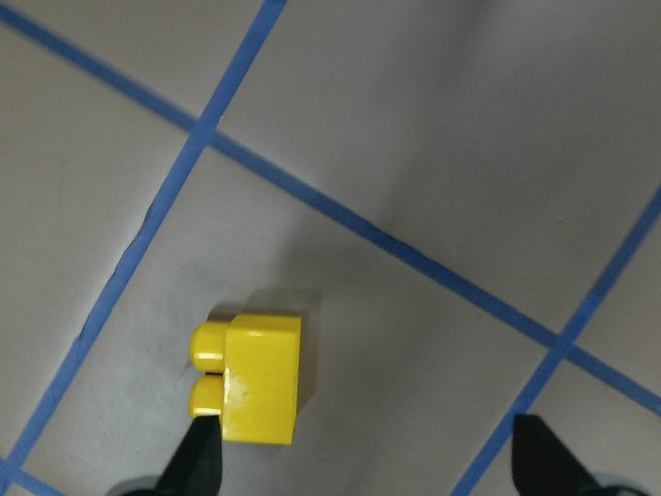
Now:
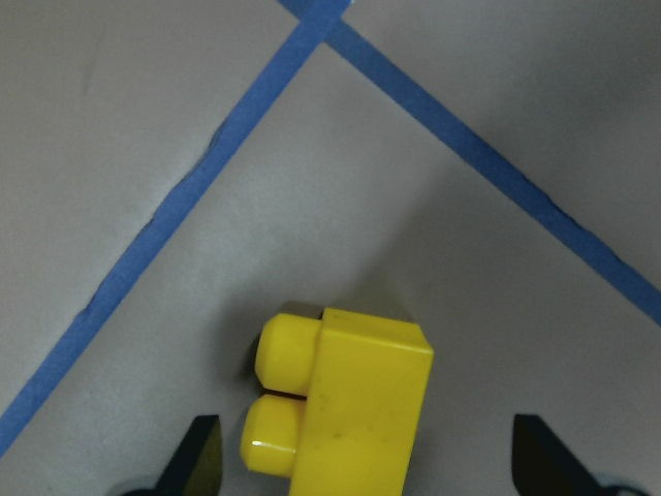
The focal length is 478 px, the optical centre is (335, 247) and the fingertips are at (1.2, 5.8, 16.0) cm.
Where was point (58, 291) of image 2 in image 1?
[60, 326]
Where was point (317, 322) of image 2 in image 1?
[226, 325]
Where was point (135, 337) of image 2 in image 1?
[116, 347]
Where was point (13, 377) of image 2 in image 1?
[38, 385]
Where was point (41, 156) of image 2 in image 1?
[38, 240]
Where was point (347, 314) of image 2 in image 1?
[248, 317]
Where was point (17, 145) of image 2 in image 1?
[21, 234]
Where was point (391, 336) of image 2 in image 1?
[272, 327]
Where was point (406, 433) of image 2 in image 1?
[289, 386]
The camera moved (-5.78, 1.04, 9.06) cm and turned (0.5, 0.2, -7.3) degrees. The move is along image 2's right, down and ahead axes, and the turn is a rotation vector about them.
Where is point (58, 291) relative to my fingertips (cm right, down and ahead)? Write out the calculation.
Match in image 1: (60, 326)
Lens distortion: small
With the camera's turn undone = (60, 326) rotated by (-0.5, -0.2, 7.3) degrees = (49, 295)
Shift in x = 49 - 58 = -9 px, too small to triangulate
Estimated depth ≈ 17.8 cm
Right of the camera = (x - centre x) · depth / focal length = (58 - 335) · 17.8 / 478 = -10.3 cm
Down from the camera = (y - centre y) · depth / focal length = (291 - 247) · 17.8 / 478 = 1.6 cm
From the fingertips = (right, down, depth) - fingertips = (-10.3, 1.6, 17.8) - (1.2, 5.8, 16.0) = (-11.5, -4.2, 1.8) cm
Is that point where the fingertips would close? no
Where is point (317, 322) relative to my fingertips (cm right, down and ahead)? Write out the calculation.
Match in image 1: (226, 325)
Lens distortion: small
With the camera's turn undone = (226, 325) rotated by (-0.5, -0.2, 7.3) degrees = (215, 315)
Shift in x = 215 - 317 = -102 px
Pixels from centre = 215 - 335 = -120 px
Depth = (focal length · move right - pixels from centre · move ahead) / shift = (478 · (-5.78) - (-120) · 9.06) / (-102) = (-2762.84 - (-1087.2)) / (-102) = -1675.64 / (-102) = 16.4 cm
Right of the camera = (x - centre x) · depth / focal length = (317 - 335) · 16.4 / 478 = -0.6 cm
Down from the camera = (y - centre y) · depth / focal length = (322 - 247) · 16.4 / 478 = 2.6 cm
From the fingertips = (right, down, depth) - fingertips = (-0.6, 2.6, 16.4) - (1.2, 5.8, 16.0) = (-1.8, -3.2, 0.4) cm
Is that point where the fingertips would close? no
